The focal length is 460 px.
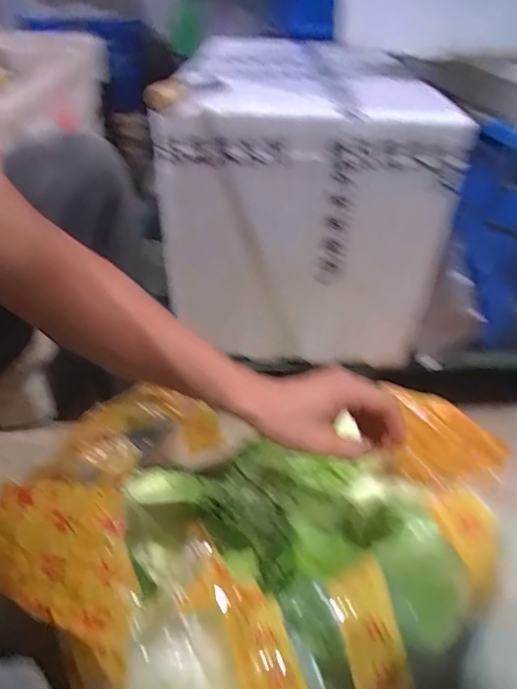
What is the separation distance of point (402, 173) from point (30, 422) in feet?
2.50

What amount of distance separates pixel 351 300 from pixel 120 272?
1.288 feet

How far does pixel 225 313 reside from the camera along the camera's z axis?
2.717ft

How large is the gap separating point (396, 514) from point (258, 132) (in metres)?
0.49

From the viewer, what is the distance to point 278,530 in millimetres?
597

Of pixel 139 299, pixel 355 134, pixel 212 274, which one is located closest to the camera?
pixel 139 299

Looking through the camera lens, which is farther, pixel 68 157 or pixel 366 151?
pixel 366 151

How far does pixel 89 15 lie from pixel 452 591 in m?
2.10

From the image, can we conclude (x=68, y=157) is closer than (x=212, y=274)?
Yes

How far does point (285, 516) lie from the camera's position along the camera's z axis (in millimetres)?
627

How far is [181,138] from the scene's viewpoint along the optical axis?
22.70 inches

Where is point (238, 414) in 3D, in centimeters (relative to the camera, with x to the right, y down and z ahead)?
(-1.8, 6.4, 42.5)

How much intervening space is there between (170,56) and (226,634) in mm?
2463

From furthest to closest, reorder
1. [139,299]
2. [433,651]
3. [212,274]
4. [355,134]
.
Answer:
[212,274]
[355,134]
[433,651]
[139,299]

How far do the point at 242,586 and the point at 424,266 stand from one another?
0.51 metres

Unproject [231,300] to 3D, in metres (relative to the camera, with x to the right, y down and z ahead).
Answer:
(-0.047, -0.075, 0.798)

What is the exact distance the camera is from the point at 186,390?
1.395 feet

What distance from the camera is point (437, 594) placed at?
485mm

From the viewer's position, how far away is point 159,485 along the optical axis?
633 mm

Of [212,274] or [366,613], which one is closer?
[366,613]

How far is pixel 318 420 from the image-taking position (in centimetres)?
40.0

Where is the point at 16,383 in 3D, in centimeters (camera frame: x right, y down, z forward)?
(-42.6, 6.9, 81.7)

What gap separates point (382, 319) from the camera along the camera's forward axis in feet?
2.38
